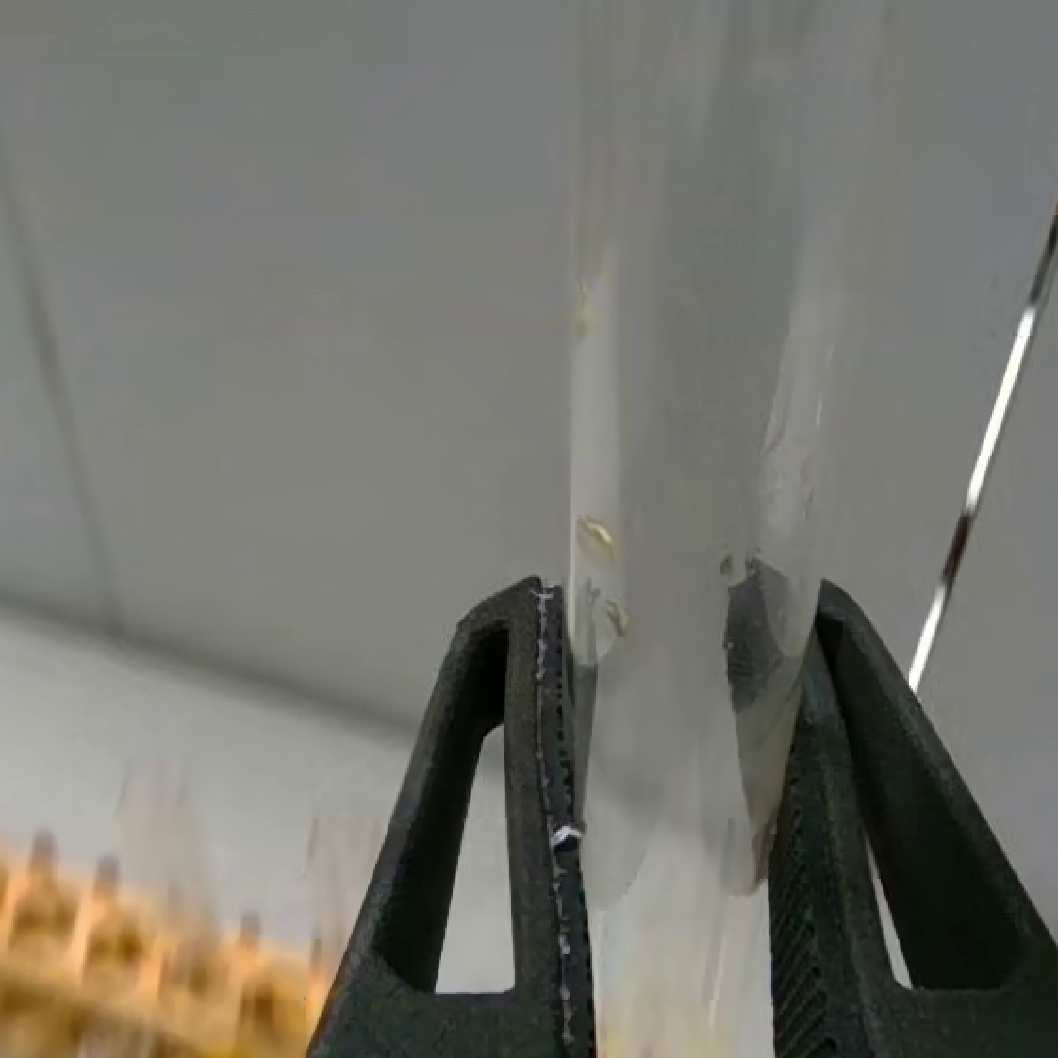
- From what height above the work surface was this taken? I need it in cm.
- It's 43.1cm up.
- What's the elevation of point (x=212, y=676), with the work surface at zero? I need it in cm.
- Its height is 0.0cm.
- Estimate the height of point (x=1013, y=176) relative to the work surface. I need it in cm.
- Its height is 31.3cm.
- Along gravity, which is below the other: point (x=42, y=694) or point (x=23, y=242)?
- Point (x=42, y=694) is lower.
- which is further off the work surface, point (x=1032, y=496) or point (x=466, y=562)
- It's point (x=1032, y=496).
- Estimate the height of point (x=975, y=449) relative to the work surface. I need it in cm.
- Its height is 22.4cm.
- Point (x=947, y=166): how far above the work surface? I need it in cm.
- Its height is 31.2cm.
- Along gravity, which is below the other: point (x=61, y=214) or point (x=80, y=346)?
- Point (x=80, y=346) is lower.
